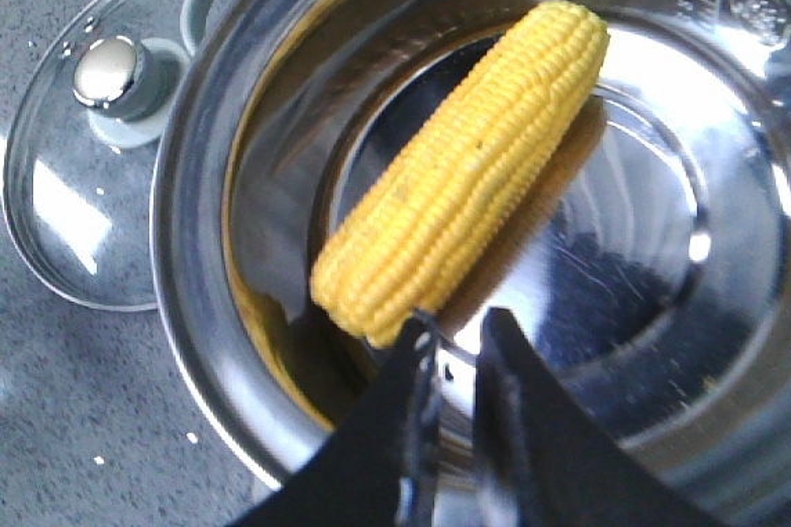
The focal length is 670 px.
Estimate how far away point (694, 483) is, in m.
0.162
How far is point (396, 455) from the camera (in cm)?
8.2
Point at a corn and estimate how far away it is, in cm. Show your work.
Location: (407, 244)
Endpoints: (342, 328), (588, 12)
Span in pixels = √((588 - 342)² + (328 - 12)²) = 400 px
True span ≈ 15.0 cm
Depth = focal length × true span / span in pixels = 670 × 15.0 / 400 = 25.1 cm
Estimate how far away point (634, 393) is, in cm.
24.9
